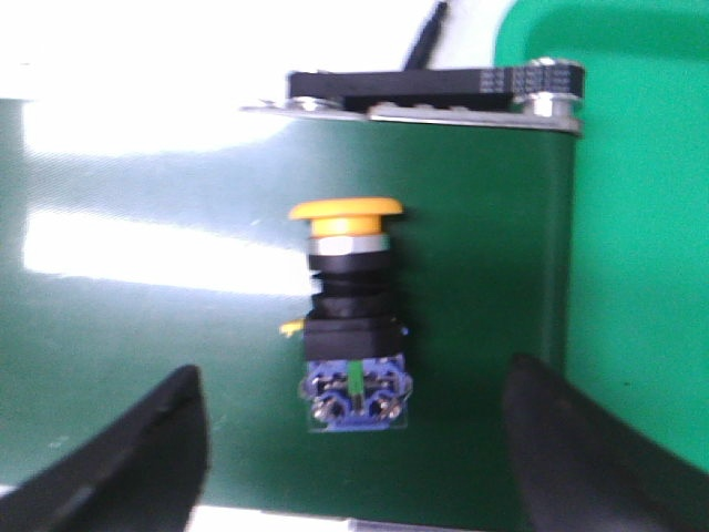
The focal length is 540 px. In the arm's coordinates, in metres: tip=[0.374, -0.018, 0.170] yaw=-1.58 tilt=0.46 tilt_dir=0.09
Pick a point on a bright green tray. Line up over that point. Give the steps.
Bright green tray: pixel (638, 326)
Going straight down, the gripper lands at: (371, 374)
Error right in the picture ≈ 0.126 m
Error up in the picture ≈ 0.010 m
Picture right, in the arm's axes = (cos(yaw), sin(yaw)) = (cos(-1.58), sin(-1.58)) = (-0.009, -1.000)
Picture up, in the arm's axes = (-sin(yaw), cos(yaw)) = (1.000, -0.009)
Move = error right × picture right + error up × picture up = 0.126 × (-0.009, -1.000) + 0.010 × (1.000, -0.009) = (0.009, -0.126) m
Target = tip + move = (0.374, -0.018) + (0.009, -0.126) = (0.383, -0.144) m
Length of the move = √(0.009² + (-0.126)²) = 0.126 m
Lined up before moving (within 0.02 m)? 0.126 ≥ 0.02, so no
